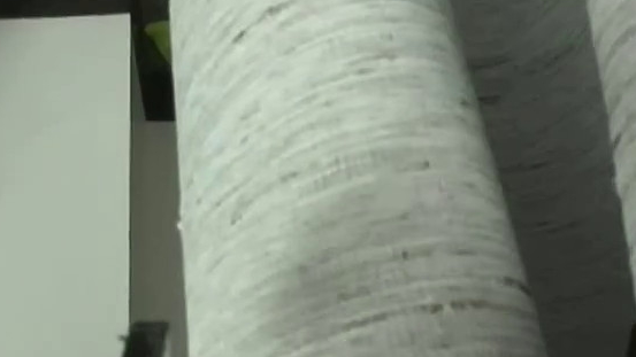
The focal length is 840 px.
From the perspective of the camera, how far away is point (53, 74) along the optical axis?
1.85 metres

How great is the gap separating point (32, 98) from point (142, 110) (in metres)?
0.24

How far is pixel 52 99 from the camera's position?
5.938 feet

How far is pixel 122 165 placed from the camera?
1.72 metres

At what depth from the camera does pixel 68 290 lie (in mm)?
1555

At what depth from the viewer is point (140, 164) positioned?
1760mm

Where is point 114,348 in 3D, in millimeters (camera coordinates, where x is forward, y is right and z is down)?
(1498, -372, 311)

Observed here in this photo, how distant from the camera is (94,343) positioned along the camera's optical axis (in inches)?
59.09

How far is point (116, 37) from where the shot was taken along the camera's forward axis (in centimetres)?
192.6

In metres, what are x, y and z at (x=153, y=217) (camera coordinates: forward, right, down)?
(1.698, -0.336, 0.080)

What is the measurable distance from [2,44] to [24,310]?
68.5cm

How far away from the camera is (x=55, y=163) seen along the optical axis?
5.630ft
